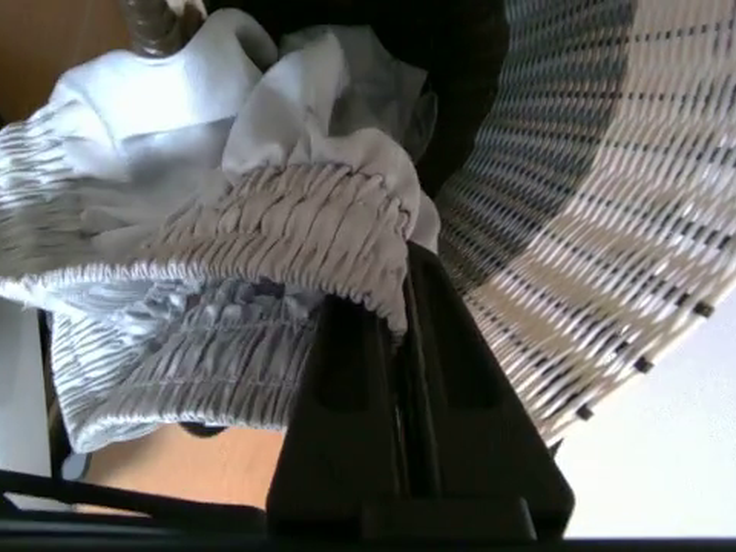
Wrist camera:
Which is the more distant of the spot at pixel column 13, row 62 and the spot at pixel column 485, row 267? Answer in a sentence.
Comparing how far the spot at pixel column 13, row 62 and the spot at pixel column 485, row 267 are from the camera, the farther is the spot at pixel column 13, row 62.
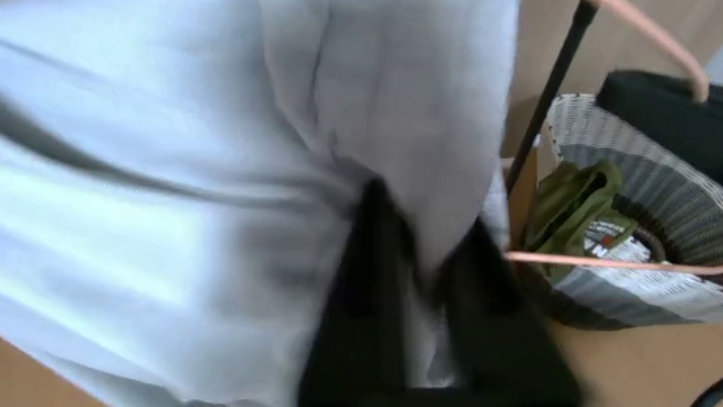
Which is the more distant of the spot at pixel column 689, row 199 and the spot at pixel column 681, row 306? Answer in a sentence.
Comparing how far the spot at pixel column 689, row 199 and the spot at pixel column 681, row 306 are from the camera, the farther is the spot at pixel column 689, row 199.
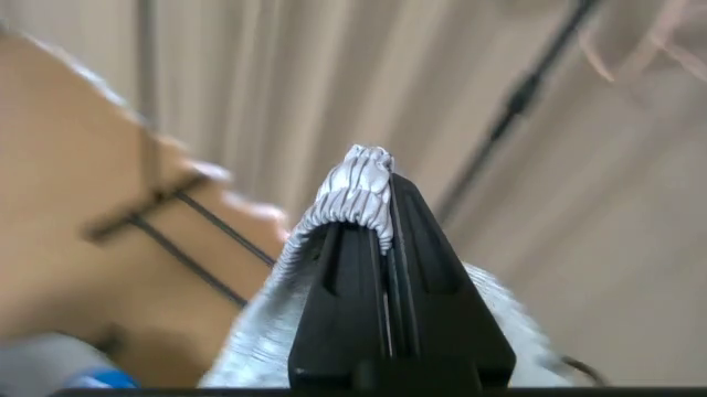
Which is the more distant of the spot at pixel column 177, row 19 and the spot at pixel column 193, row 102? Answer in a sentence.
Comparing how far the spot at pixel column 177, row 19 and the spot at pixel column 193, row 102 are from the camera, the farther is the spot at pixel column 193, row 102.
